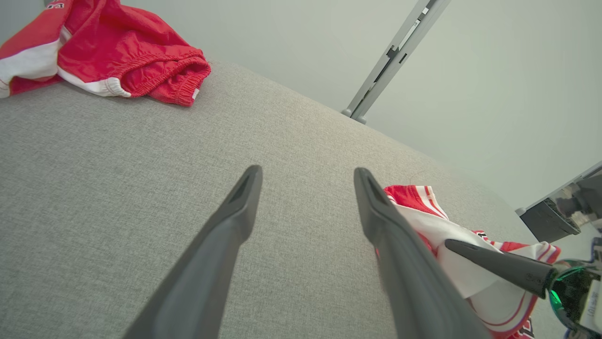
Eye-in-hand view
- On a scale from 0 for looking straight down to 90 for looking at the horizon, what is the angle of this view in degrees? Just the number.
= 45
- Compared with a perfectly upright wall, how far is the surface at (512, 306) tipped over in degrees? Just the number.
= 4
